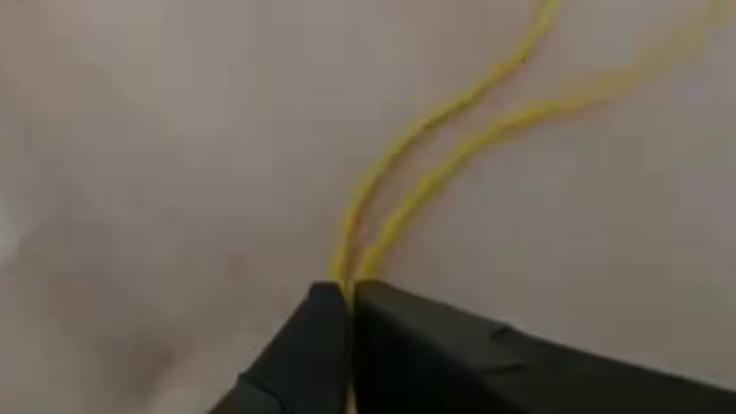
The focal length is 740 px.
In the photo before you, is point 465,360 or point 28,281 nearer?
point 465,360

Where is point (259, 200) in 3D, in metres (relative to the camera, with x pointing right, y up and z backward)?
(-0.018, 0.001, -0.116)

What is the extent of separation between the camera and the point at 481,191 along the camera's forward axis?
0.385 feet

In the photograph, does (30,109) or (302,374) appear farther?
(30,109)

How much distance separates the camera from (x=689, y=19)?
120 mm

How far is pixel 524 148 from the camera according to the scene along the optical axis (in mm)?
118

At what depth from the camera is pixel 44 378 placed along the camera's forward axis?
113 mm

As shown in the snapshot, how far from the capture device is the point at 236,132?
0.381 feet

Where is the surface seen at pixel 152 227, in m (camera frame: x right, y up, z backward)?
(-0.035, -0.003, -0.115)

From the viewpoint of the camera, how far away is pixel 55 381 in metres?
0.113

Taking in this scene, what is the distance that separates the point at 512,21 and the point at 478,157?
0.073 feet

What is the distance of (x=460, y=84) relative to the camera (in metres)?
0.118

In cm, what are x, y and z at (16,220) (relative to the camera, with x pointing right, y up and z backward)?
(-5.7, -0.2, -11.4)

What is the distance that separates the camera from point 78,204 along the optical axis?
11.4 centimetres

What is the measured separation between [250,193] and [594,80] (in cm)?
5.7

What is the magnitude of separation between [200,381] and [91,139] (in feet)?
0.140

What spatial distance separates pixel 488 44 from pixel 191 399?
0.073 m

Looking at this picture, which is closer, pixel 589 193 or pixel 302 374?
pixel 302 374

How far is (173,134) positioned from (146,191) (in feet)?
0.033

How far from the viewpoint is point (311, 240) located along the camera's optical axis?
0.116 m
